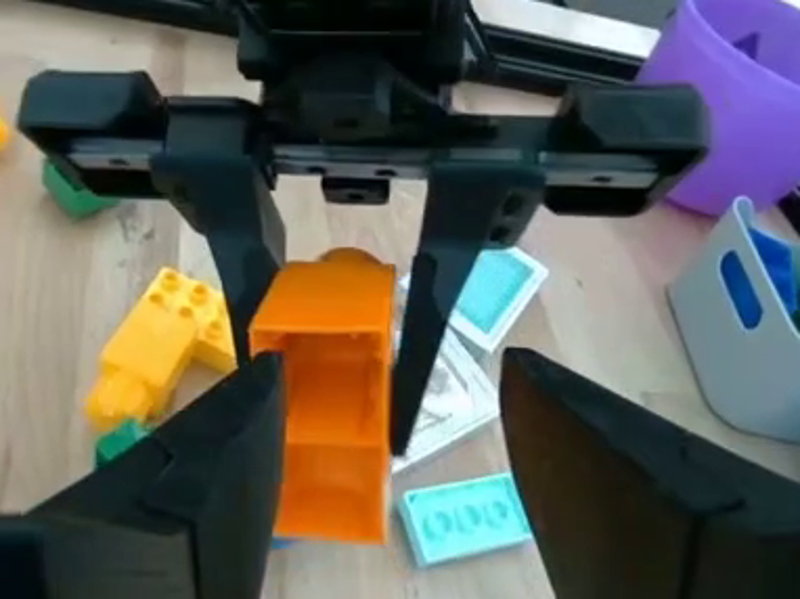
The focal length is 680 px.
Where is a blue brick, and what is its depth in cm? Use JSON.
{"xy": [463, 520], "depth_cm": 31.7}
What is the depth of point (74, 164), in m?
0.203
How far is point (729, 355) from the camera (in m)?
0.411
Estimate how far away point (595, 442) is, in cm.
7.4
